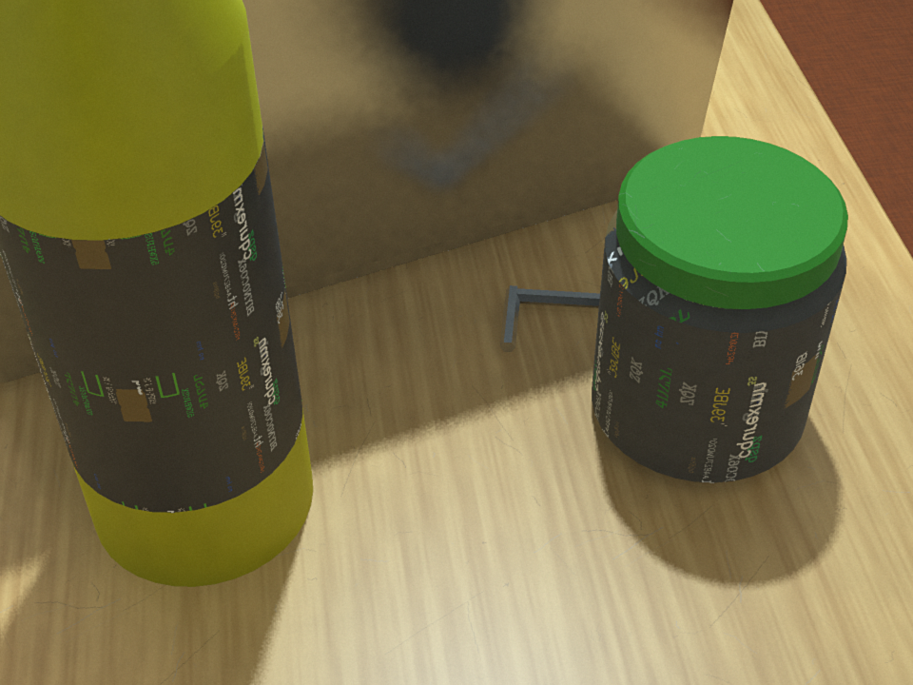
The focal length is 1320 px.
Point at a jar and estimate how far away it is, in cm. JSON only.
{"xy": [716, 306], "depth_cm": 39.9}
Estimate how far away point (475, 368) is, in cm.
50.0
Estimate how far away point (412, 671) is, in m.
0.409
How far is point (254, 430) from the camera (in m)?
0.395
